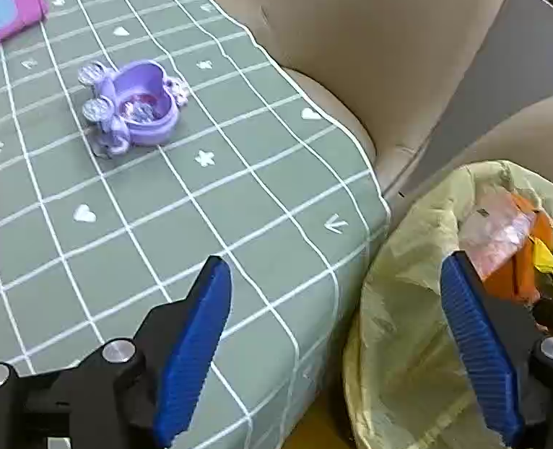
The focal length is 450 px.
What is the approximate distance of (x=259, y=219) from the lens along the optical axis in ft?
0.989

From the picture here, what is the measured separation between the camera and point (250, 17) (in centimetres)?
85.6

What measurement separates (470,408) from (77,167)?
310 millimetres

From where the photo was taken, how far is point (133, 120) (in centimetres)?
29.1

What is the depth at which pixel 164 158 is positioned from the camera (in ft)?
1.047

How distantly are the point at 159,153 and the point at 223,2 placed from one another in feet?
2.727

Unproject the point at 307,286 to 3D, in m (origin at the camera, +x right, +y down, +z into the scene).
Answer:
(0.019, 0.040, 0.280)

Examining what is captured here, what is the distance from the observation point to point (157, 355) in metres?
0.087

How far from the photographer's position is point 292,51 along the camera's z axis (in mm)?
861

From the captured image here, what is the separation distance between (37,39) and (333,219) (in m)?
0.340

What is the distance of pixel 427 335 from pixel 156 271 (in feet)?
0.561

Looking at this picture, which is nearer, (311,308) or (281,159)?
(311,308)

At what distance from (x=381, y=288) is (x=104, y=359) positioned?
24.4cm

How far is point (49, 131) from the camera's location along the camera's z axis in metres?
0.317

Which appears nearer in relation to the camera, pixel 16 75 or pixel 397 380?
pixel 397 380

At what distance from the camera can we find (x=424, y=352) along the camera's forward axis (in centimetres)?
25.8

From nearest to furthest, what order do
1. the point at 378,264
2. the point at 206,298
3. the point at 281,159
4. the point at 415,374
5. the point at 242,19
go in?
1. the point at 206,298
2. the point at 415,374
3. the point at 378,264
4. the point at 281,159
5. the point at 242,19

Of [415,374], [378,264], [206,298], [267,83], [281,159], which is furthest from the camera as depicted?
[267,83]

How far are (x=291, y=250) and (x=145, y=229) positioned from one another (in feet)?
0.320

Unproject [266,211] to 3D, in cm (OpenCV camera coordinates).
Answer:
(-0.7, -0.9, 30.5)

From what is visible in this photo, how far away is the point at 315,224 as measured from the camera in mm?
304

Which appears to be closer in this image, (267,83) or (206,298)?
(206,298)

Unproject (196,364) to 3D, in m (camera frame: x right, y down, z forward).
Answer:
(-0.019, 0.032, 0.096)
